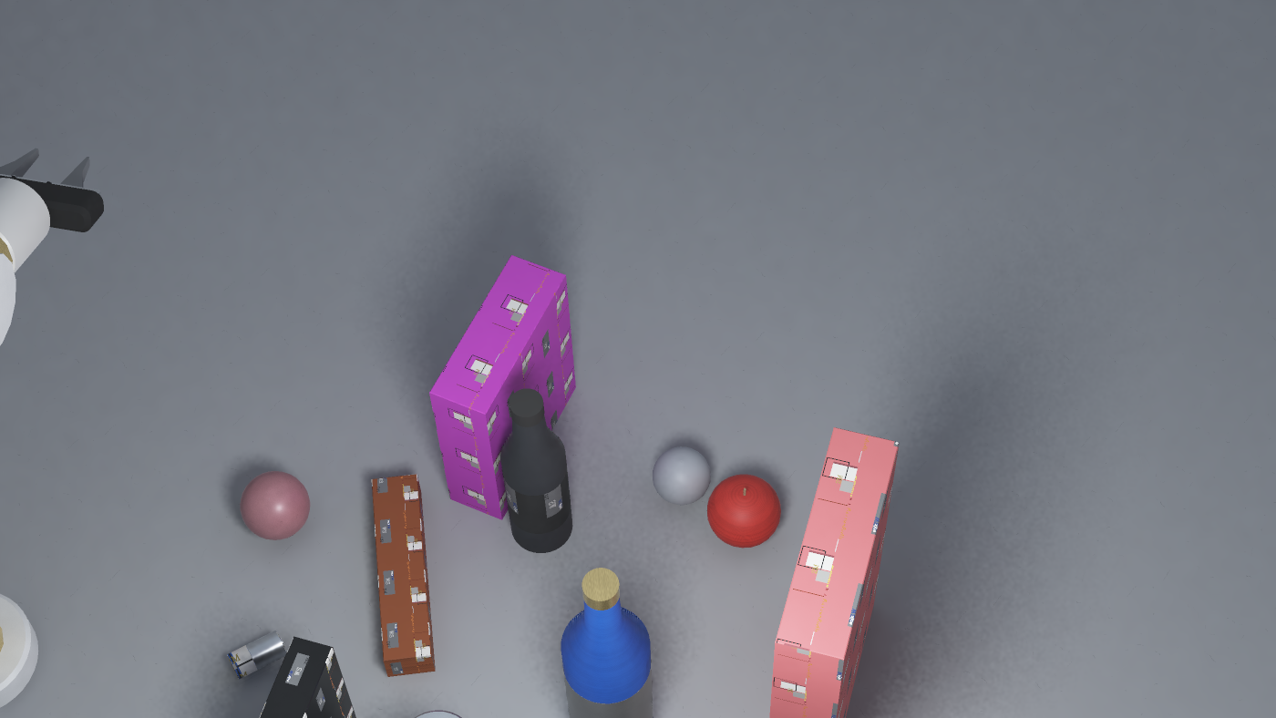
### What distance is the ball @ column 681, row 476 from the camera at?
2.09 metres

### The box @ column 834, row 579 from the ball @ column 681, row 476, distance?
0.37 metres

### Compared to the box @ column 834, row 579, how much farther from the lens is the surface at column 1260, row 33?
0.69 metres

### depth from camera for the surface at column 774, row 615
2.06 metres

